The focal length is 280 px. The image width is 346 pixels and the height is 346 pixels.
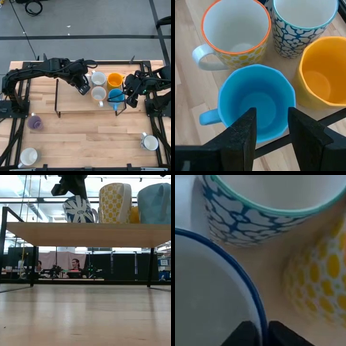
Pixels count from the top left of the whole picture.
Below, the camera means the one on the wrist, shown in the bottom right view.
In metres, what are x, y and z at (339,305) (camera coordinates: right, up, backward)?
(0.043, -0.025, -0.151)

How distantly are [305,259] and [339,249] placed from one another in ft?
0.15

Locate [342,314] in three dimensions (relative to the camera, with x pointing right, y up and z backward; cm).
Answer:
(4.5, -3.1, -15.5)

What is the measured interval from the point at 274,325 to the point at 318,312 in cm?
8.6

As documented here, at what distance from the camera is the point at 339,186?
14.5 cm

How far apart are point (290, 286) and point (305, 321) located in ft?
0.13

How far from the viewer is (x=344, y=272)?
0.450ft

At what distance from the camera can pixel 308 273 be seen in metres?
0.18

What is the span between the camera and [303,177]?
0.485 ft

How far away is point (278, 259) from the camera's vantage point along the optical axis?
23.8 cm

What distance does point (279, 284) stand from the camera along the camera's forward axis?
9.20 inches

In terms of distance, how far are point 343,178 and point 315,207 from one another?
2.6cm

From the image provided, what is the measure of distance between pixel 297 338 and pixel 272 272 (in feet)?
0.48

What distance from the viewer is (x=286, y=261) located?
0.24 m

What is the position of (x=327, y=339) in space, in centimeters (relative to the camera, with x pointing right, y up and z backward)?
(9.7, -11.5, -39.9)

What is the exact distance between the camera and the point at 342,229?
147 mm

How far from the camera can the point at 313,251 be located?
179 millimetres
